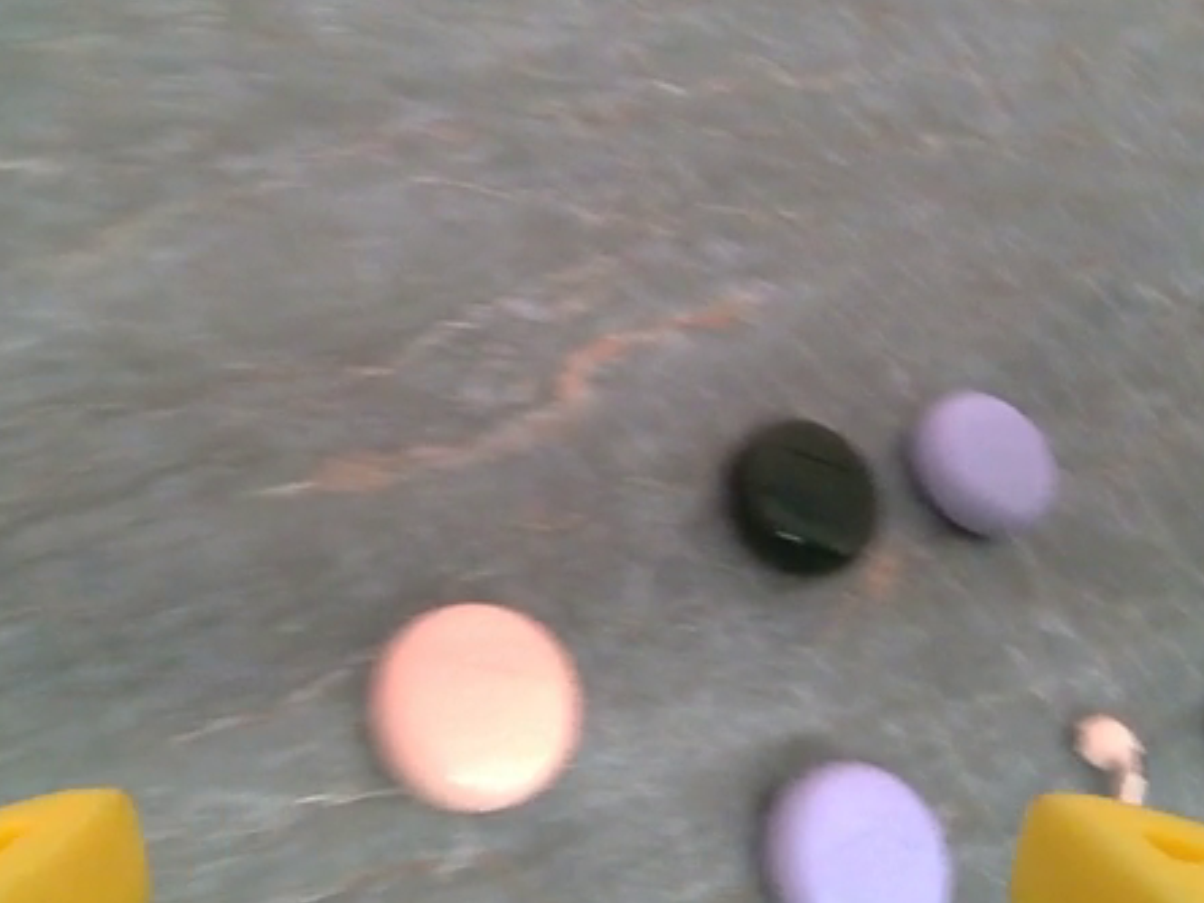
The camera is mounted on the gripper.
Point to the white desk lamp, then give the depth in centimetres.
I don't see a white desk lamp.

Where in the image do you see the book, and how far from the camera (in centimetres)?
This image doesn't seem to have a book in it.

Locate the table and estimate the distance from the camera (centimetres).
(117, 202), 30.1 cm

